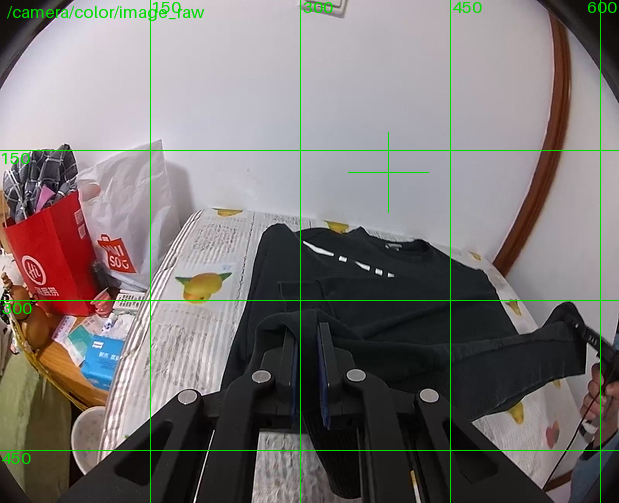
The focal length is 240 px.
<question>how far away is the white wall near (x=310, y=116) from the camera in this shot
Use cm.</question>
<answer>I'd estimate 38.8 cm.</answer>
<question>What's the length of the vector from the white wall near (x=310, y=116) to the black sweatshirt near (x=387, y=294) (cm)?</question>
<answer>35.1 cm or so.</answer>
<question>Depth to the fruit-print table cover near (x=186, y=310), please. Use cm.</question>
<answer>Around 27.5 cm.</answer>
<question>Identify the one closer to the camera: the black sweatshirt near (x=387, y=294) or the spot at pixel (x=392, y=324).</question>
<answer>The nearer one is the spot at pixel (x=392, y=324).</answer>
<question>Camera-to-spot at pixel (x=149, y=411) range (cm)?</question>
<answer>Its depth is about 16.7 cm.</answer>
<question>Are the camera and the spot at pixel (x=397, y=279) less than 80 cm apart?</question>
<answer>Yes.</answer>
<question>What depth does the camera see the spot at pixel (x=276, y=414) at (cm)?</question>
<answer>Its depth is about 6.5 cm.</answer>
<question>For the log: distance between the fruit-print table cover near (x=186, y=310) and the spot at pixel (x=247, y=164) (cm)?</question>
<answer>About 32.1 cm, straight-line.</answer>
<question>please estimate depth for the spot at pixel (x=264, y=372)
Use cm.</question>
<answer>It's 7.9 cm away.</answer>
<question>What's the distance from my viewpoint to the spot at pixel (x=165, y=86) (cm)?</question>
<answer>Approximately 31.8 cm.</answer>
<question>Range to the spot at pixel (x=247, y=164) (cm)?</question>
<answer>Maybe 44.9 cm.</answer>
